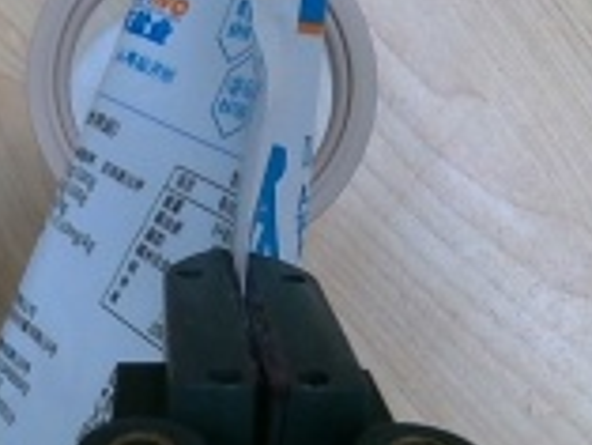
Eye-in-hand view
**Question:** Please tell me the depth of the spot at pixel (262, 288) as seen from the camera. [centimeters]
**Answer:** Roughly 10.7cm.

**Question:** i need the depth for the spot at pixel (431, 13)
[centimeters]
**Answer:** The depth is 29.7cm.

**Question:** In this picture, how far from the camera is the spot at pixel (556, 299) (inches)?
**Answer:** 11.8in or so.

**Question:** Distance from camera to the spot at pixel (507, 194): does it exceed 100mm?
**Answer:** Yes

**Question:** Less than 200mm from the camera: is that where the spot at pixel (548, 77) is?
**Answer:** No

